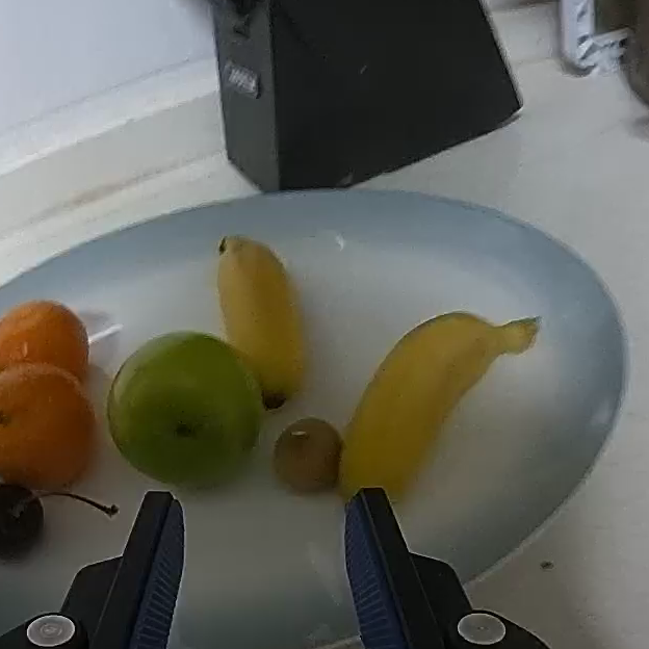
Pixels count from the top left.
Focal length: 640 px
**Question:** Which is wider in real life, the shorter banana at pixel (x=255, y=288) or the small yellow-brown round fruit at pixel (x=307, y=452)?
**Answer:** shorter banana

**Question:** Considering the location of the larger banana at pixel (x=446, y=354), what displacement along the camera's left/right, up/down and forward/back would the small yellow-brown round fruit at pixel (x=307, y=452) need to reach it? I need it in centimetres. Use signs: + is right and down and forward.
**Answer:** 4.7, -3.1, 0.8

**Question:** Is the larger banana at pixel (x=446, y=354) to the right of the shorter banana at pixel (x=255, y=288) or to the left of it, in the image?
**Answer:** right

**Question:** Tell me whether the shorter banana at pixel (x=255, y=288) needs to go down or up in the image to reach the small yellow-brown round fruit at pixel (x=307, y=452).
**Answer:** down

